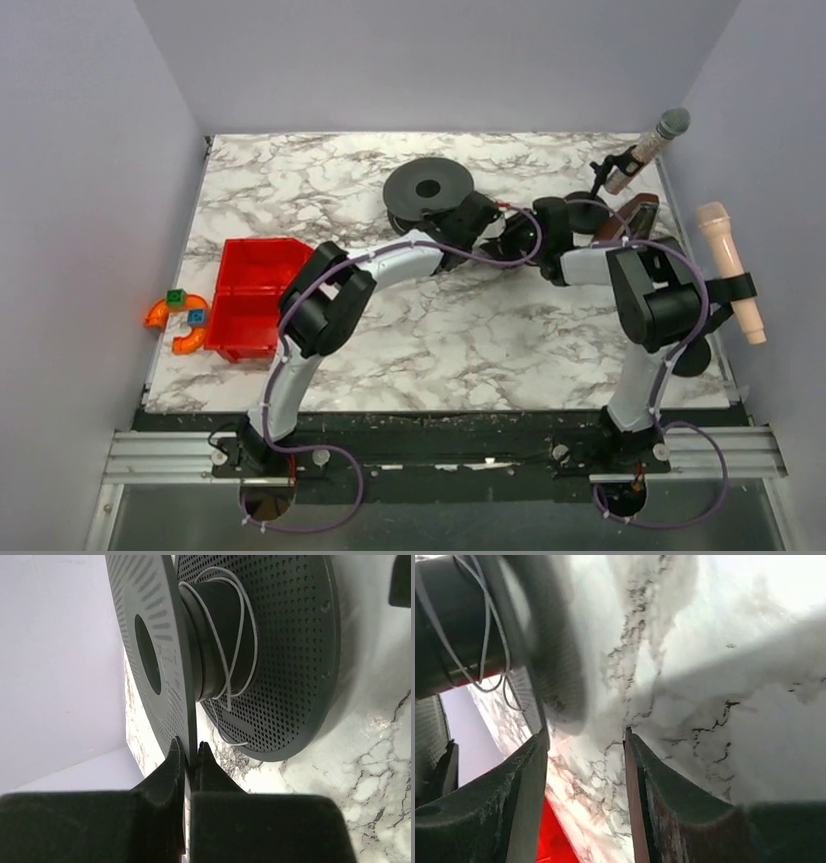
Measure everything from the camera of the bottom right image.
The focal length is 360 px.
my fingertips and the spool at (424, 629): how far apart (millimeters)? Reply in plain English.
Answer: About 114 millimeters from the spool at (424, 629).
